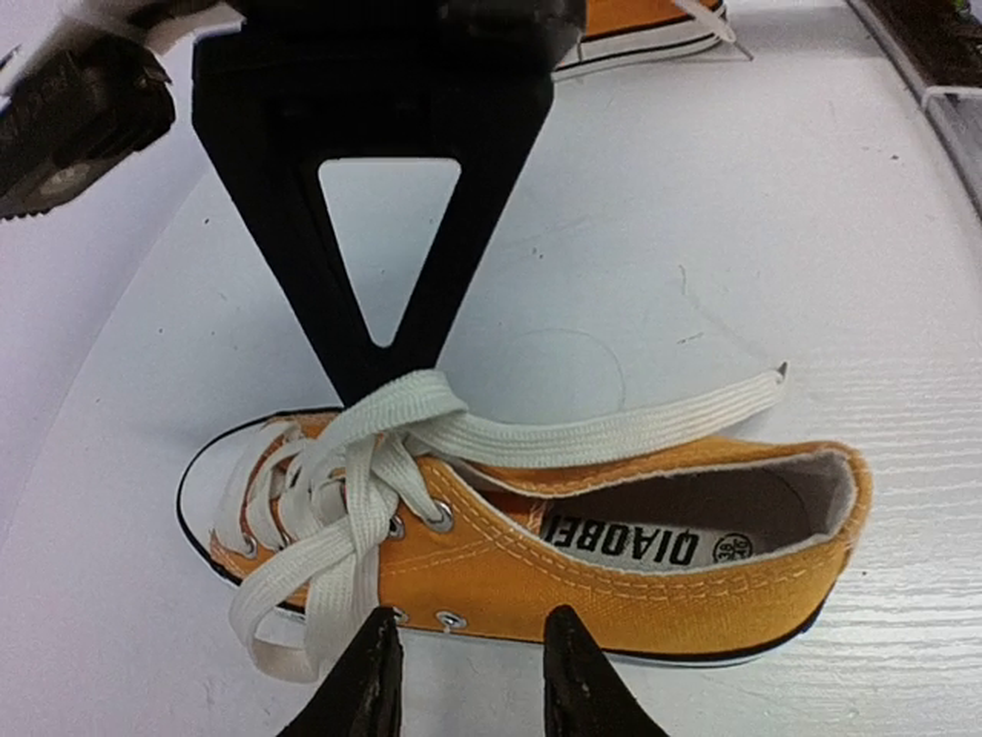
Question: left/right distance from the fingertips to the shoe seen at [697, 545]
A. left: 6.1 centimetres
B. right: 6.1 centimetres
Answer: B

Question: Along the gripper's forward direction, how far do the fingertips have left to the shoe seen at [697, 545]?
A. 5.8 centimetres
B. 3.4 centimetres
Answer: B

